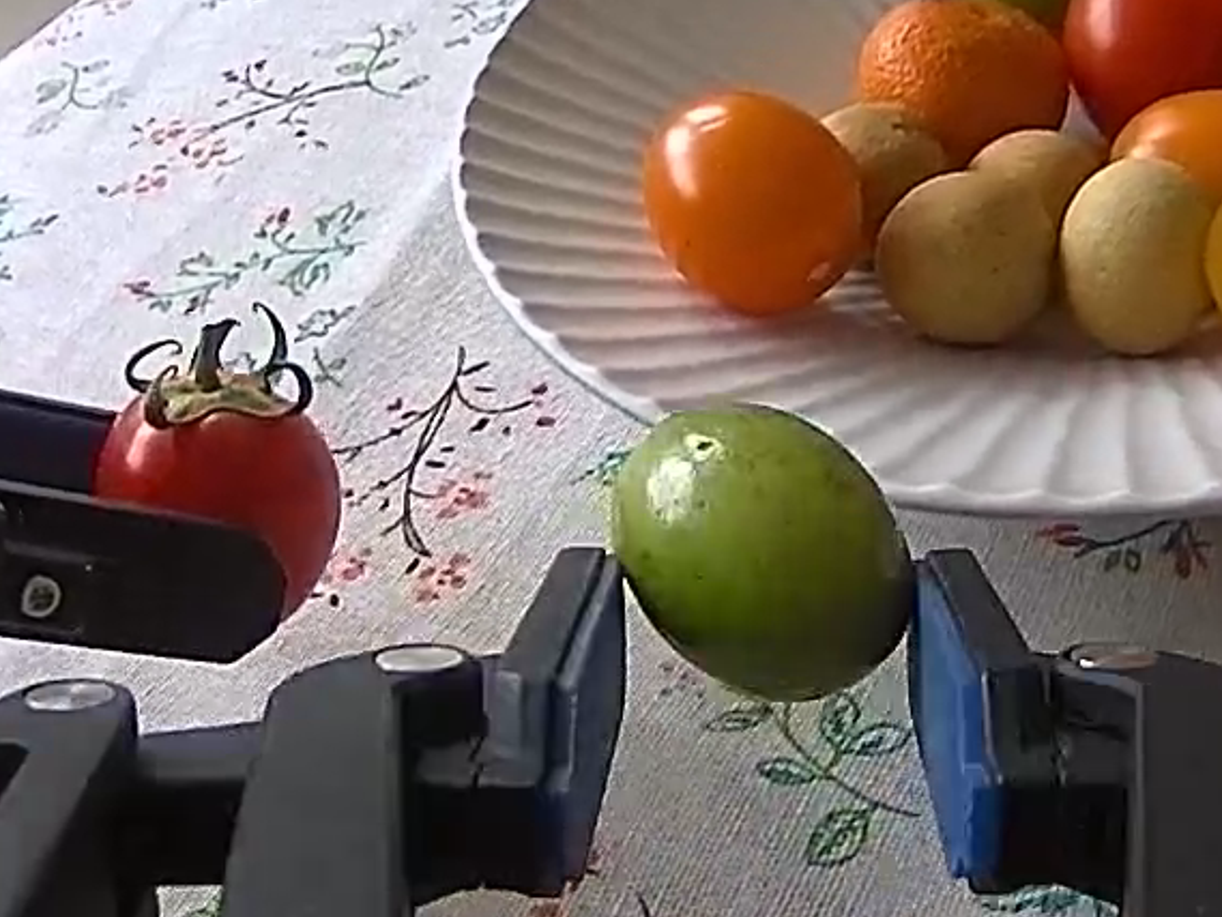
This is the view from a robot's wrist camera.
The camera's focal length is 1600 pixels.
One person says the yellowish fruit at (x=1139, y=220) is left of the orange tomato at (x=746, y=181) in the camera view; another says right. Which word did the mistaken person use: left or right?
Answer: left
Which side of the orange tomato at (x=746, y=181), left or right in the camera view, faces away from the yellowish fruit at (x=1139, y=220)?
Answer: left
